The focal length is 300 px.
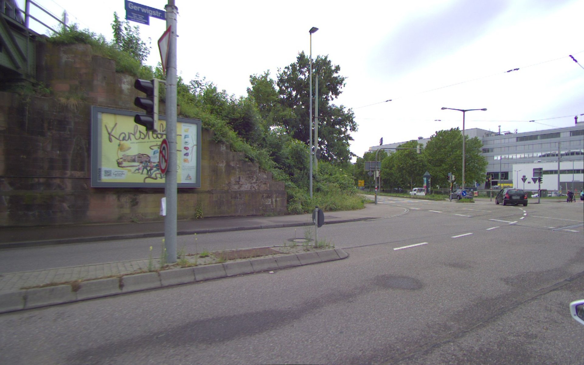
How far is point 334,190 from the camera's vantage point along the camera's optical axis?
64.1 ft

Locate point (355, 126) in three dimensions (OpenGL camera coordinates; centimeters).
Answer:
(997, 895, -4845)

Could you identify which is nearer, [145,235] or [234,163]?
[145,235]

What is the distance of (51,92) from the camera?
1078 cm

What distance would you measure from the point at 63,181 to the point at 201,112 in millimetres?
5896

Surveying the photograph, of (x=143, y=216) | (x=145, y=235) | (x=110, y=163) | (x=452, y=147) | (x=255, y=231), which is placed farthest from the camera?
(x=452, y=147)

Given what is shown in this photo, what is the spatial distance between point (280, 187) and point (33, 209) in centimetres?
968

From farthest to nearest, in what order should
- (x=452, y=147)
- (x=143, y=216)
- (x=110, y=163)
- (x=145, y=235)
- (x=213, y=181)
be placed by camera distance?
(x=452, y=147) > (x=213, y=181) > (x=143, y=216) > (x=110, y=163) > (x=145, y=235)

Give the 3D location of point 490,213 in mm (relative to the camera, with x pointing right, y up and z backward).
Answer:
(10992, -1553, -16795)

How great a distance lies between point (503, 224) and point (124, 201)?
14.7 m

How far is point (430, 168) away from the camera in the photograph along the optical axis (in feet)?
232

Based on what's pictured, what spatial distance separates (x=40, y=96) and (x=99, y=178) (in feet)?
10.3

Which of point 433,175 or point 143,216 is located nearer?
point 143,216

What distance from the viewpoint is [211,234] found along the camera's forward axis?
922 cm

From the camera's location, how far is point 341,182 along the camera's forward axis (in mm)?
22947

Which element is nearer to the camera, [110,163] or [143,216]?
[110,163]

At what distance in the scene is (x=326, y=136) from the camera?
40.6m

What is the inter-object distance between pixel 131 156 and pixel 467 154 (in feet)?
238

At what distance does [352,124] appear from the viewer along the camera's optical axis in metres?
48.5

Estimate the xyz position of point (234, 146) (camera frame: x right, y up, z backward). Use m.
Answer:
(-2.81, 1.77, -14.22)

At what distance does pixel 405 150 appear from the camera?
234 ft

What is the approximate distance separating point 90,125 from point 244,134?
8022 millimetres

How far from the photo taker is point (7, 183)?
31.8 feet
